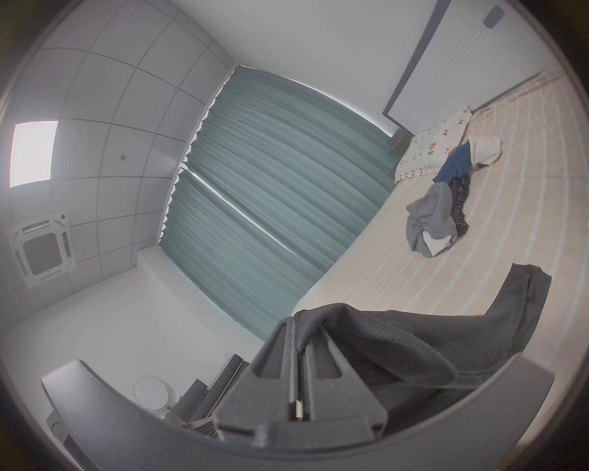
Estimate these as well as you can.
<question>Range to the surface at (367,288)? No need to be exact. Use a full sentence.</question>
<answer>The picture puts the surface at (367,288) at a depth of 26 inches.</answer>
<question>Give me the range from the camera to the surface at (246,267). No need to be exact. Use a full sentence.</question>
<answer>The surface at (246,267) sits 83 inches from the camera.</answer>
<question>Estimate the distance from the camera to the surface at (204,250). No need to be exact. Use a full sentence.</question>
<answer>The surface at (204,250) has a depth from the camera of 88 inches.</answer>
<question>I want to know how far the surface at (275,282) is from the camera. No need to be exact. Use a full sentence.</question>
<answer>The scene depth at the surface at (275,282) is 81 inches.</answer>
<question>Determine whether the surface at (420,281) or the surface at (406,158) is closer to the camera. Use a full sentence.</question>
<answer>Of the surface at (420,281) and the surface at (406,158), the one in front from the camera's view is the surface at (420,281).</answer>
<question>So how far is the surface at (246,267) from the surface at (406,158)? No need to be exact. Use a full sentence.</question>
<answer>Going straight from the surface at (246,267) to the surface at (406,158) covers 84 inches.</answer>
